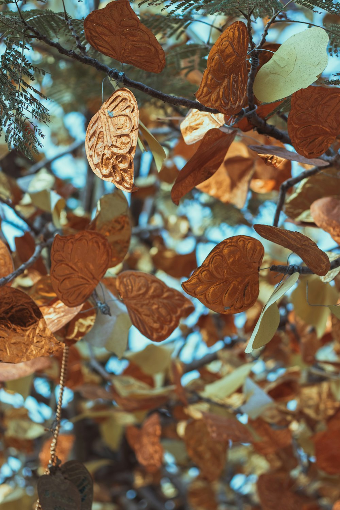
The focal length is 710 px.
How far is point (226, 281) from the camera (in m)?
0.540
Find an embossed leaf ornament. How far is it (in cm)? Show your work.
Location: (114, 139)
Opposite edges: (112, 182), (118, 89)
Apparent span = √((118 - 112)² + (182 - 89)²) = 93 px
Real span ≈ 6.7 cm
Depth = focal length · real span / apparent span = 710 · 6.7 / 93 = 51.2 cm
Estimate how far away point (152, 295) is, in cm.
62.7
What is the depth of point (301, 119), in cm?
54.2
